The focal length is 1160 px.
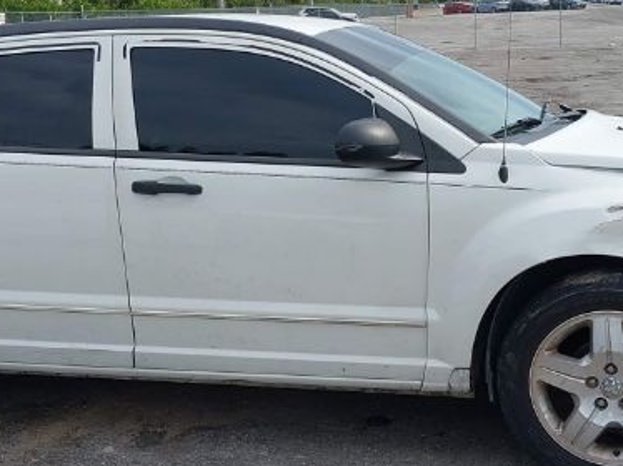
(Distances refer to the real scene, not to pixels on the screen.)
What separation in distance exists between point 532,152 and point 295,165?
2.94 feet

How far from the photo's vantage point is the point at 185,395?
5526 millimetres

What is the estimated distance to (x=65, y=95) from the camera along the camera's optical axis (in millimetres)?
4871

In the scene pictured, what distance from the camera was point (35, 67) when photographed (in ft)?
16.2

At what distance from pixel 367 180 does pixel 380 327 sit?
1.86 ft

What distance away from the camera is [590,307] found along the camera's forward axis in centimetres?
423

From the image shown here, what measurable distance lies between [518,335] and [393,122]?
3.07 ft

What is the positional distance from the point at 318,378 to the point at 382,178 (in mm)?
839

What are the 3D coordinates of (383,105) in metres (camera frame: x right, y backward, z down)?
(0.28, -4.53, -0.50)

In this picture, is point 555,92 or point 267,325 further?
point 555,92

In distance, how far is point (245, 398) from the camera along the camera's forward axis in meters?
5.47

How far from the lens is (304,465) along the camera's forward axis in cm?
469

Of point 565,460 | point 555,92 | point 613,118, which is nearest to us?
point 565,460

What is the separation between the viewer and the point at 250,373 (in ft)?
15.3

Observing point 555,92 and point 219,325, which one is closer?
point 219,325

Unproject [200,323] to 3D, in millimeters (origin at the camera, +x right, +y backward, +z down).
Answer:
(-448, -4682, 366)

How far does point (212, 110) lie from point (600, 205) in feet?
5.13

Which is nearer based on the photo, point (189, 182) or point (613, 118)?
point (189, 182)

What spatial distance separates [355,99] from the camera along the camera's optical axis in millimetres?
4568

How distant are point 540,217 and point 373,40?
1364 mm

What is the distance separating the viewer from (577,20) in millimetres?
60965

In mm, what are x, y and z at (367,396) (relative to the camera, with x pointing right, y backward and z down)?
(258, -5440, 763)

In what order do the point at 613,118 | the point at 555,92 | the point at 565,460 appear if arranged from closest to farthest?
the point at 565,460 → the point at 613,118 → the point at 555,92
